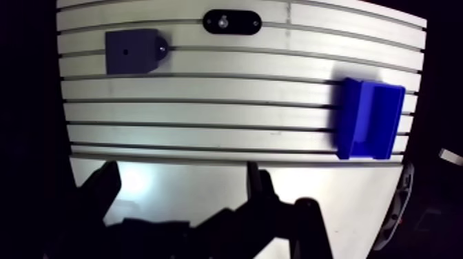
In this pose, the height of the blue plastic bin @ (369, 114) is 72mm.
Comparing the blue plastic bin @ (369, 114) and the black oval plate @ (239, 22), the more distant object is the blue plastic bin.
